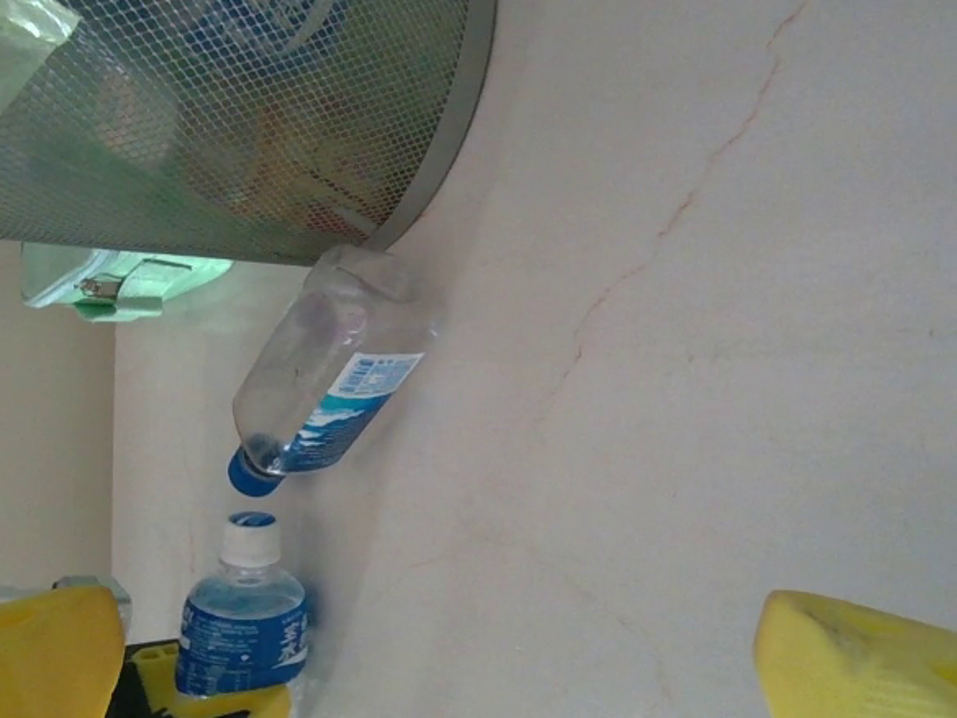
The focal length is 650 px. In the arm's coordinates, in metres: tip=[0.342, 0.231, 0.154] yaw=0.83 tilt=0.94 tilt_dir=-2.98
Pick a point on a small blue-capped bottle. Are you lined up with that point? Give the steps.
Small blue-capped bottle: at (244, 618)
Going straight down, the gripper lands at: (782, 524)
Error right in the picture: about -0.233 m
Error up in the picture: about -0.070 m
Picture right, in the arm's axes = (cos(yaw), sin(yaw)) = (cos(0.83), sin(0.83)) = (0.675, 0.738)
Picture up, in the arm's axes = (-sin(yaw), cos(yaw)) = (-0.738, 0.675)
Move = error right * picture right + error up * picture up = -0.233 * (0.675, 0.738) + (-0.070) * (-0.738, 0.675) = (-0.106, -0.219) m
Goal = tip + move = (0.342, 0.231) + (-0.106, -0.219) = (0.236, 0.012) m
Distance to move = sqrt((-0.106)^2 + (-0.219)^2) = 0.243 m
Lined up (within 0.02 m)? 0.243 >= 0.02, so no
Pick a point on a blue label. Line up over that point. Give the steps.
Blue label: at (226, 656)
Going straight down, the gripper lands at: (782, 524)
Error right in the picture: about -0.237 m
Error up in the picture: about -0.087 m
Picture right, in the arm's axes = (cos(yaw), sin(yaw)) = (cos(0.83), sin(0.83)) = (0.675, 0.738)
Picture up, in the arm's axes = (-sin(yaw), cos(yaw)) = (-0.738, 0.675)
Move = error right * picture right + error up * picture up = -0.237 * (0.675, 0.738) + (-0.087) * (-0.738, 0.675) = (-0.096, -0.234) m
Goal = tip + move = (0.342, 0.231) + (-0.096, -0.234) = (0.246, -0.003) m
Distance to move = sqrt((-0.096)^2 + (-0.234)^2) = 0.253 m
Lined up before the move (within 0.02 m)? 0.253 >= 0.02, so no
